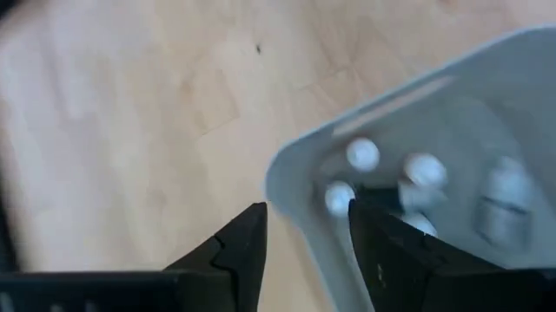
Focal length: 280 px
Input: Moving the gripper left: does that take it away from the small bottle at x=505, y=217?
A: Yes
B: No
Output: A
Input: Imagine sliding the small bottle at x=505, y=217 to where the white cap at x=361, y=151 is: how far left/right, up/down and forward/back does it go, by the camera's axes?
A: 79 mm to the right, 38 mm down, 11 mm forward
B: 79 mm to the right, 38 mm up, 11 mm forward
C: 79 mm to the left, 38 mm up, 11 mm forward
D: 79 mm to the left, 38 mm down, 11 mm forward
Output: C
